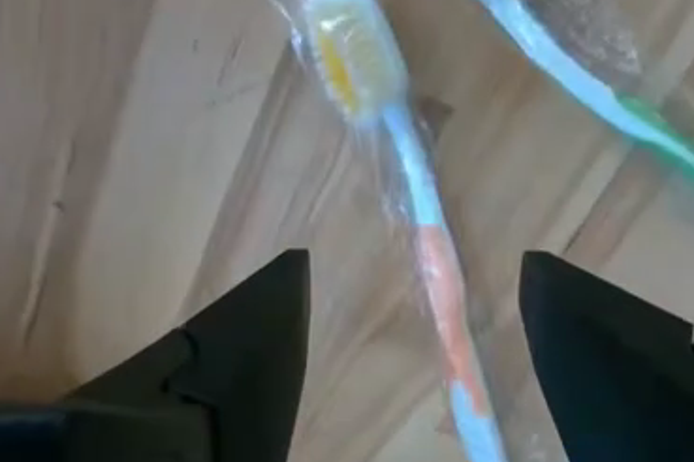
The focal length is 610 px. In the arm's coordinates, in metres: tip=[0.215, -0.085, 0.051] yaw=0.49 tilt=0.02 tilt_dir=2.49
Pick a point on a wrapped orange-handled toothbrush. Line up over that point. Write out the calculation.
Wrapped orange-handled toothbrush: pixel (422, 239)
Spot straight below the gripper: (398, 189)
Gap right in the picture ≈ 0.007 m
Gap up in the picture ≈ -0.014 m
Picture right, in the arm's axes = (cos(yaw), sin(yaw)) = (cos(0.49), sin(0.49)) = (0.882, 0.471)
Picture up, in the arm's axes = (-sin(yaw), cos(yaw)) = (-0.471, 0.882)
Move = gap right * picture right + gap up * picture up = 0.007 * (0.882, 0.471) + (-0.014) * (-0.471, 0.882) = (0.013, -0.009) m
Target = tip + move = (0.215, -0.085) + (0.013, -0.009) = (0.228, -0.094) m
Length of the move = sqrt(0.013^2 + (-0.009)^2) = 0.016 m
Lined up before the move (within 0.02 m)? 0.016 < 0.02, so yes
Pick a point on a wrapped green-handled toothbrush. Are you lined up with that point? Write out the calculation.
Wrapped green-handled toothbrush: pixel (634, 115)
Spot straight below the gripper: (398, 189)
Gap right in the picture ≈ 0.052 m
Gap up in the picture ≈ 0.022 m
Picture right, in the arm's axes = (cos(yaw), sin(yaw)) = (cos(0.49), sin(0.49)) = (0.882, 0.471)
Picture up, in the arm's axes = (-sin(yaw), cos(yaw)) = (-0.471, 0.882)
Move = gap right * picture right + gap up * picture up = 0.052 * (0.882, 0.471) + 0.022 * (-0.471, 0.882) = (0.036, 0.044) m
Target = tip + move = (0.215, -0.085) + (0.036, 0.044) = (0.251, -0.041) m
Length of the move = sqrt(0.036^2 + 0.044^2) = 0.057 m
Lined up (within 0.02 m)? 0.057 >= 0.02, so no
